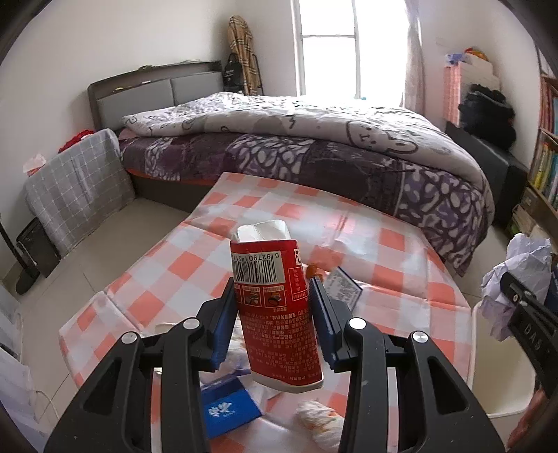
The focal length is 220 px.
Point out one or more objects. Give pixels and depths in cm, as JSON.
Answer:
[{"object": "red carton", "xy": [276, 303], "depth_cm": 9.6}, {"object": "blue packet", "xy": [227, 411], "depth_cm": 16.2}, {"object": "checkered table", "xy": [401, 258], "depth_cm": 34.7}]

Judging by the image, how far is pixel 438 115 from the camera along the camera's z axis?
1.558 meters

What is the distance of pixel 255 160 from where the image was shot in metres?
0.614

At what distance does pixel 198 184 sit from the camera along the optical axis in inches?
32.24

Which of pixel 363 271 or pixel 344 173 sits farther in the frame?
pixel 344 173

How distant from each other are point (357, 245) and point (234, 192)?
1.153 ft

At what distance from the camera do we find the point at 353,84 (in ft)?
6.366

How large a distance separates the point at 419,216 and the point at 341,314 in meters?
0.492

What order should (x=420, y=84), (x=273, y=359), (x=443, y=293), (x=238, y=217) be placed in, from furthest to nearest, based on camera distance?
(x=420, y=84), (x=238, y=217), (x=443, y=293), (x=273, y=359)

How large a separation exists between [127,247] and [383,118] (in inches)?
55.00

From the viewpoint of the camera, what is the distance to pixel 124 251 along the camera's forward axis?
0.830 metres

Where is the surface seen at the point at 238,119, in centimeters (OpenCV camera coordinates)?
(-13.6, -41.2, 71.1)

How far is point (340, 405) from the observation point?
18.2 centimetres

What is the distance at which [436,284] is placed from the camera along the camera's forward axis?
0.292 m

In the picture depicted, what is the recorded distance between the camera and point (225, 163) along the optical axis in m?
0.660

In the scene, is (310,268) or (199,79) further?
(199,79)

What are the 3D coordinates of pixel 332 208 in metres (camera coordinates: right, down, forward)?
(0.132, -0.051, 0.478)

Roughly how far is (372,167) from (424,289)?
318 mm
